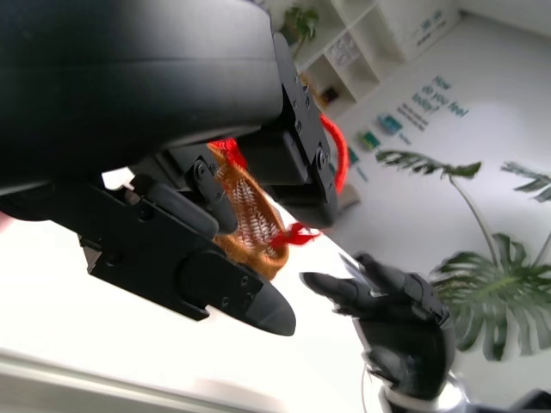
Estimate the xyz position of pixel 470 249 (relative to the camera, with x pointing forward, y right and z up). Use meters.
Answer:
(2.595, 1.456, -0.327)

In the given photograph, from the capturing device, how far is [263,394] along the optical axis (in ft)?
1.101

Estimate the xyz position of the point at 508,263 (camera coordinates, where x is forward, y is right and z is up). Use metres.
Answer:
(1.494, 1.008, -0.254)

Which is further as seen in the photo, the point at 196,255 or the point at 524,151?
the point at 524,151

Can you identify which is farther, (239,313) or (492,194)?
(492,194)

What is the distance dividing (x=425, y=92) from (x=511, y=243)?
2.454 m

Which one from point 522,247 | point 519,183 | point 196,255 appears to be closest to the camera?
point 196,255

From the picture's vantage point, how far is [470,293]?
4.878 feet

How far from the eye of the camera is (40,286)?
229mm

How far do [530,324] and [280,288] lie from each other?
137.4cm

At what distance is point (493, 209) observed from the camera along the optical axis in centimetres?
260.1

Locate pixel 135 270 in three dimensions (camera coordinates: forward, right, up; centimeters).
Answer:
(8.8, -3.7, -1.7)

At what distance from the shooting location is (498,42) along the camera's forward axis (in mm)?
3206

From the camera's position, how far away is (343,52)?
370.1 centimetres

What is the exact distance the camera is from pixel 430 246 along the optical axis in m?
2.795

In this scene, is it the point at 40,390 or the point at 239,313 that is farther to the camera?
the point at 40,390

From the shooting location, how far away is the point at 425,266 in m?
2.754

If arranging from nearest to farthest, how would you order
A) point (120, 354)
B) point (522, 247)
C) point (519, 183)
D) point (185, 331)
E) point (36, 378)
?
point (36, 378), point (120, 354), point (185, 331), point (522, 247), point (519, 183)

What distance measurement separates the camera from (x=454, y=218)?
2763 millimetres

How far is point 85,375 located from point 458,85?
3.805 m

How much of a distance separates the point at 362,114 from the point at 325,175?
4006 millimetres

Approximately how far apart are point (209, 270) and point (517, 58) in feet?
12.666

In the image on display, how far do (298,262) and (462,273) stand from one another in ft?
4.029
